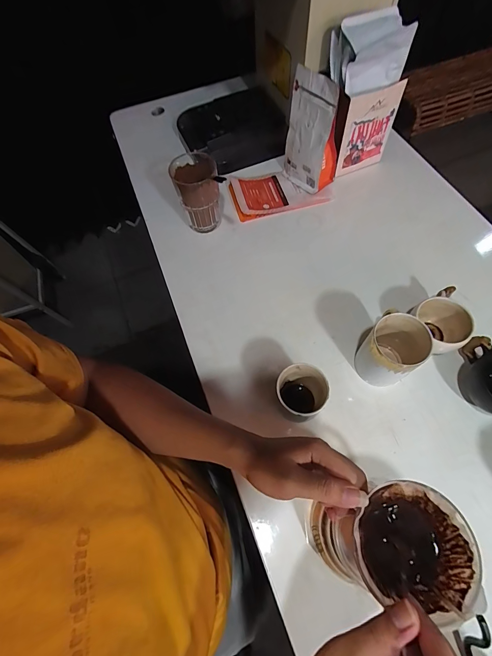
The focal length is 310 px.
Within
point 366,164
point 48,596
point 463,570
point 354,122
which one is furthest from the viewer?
point 366,164

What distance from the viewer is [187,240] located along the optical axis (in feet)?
1.96

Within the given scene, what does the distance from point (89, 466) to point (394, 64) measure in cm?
69.7

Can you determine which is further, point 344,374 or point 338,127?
point 338,127

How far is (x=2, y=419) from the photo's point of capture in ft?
0.63

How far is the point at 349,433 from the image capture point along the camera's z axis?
440 mm

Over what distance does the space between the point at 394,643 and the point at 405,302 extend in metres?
0.45

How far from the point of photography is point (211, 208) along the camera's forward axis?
1.832 feet

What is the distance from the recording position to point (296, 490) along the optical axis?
0.28 m

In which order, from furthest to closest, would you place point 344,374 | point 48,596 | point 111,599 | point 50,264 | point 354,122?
1. point 50,264
2. point 354,122
3. point 344,374
4. point 111,599
5. point 48,596

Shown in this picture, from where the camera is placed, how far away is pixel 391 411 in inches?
17.83

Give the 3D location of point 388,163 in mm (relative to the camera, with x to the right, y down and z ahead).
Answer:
(290, -335, 638)

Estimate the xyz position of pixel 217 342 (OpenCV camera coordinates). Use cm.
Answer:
(-4.7, 2.3, 51.8)

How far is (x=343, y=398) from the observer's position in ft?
1.52

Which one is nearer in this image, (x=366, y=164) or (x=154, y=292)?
(x=366, y=164)

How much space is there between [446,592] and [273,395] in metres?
0.27

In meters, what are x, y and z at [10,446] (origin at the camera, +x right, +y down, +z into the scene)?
(-0.138, 0.070, 0.184)

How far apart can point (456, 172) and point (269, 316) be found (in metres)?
1.87

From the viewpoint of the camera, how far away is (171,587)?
0.27 meters

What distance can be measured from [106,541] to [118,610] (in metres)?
0.04

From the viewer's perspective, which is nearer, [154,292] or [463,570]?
[463,570]

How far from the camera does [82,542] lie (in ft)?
0.64

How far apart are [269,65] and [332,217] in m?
0.44
